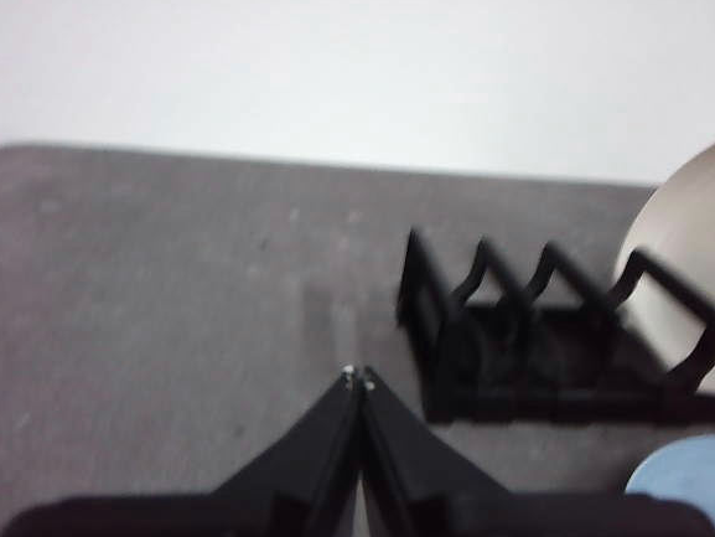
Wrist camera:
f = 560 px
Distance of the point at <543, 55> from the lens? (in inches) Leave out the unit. 29.8
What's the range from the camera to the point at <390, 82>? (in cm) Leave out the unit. 75.2
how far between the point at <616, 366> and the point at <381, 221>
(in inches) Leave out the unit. 11.7
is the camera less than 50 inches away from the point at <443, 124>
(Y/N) Y
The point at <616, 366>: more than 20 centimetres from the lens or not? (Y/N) Y
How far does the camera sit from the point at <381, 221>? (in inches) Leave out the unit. 24.2
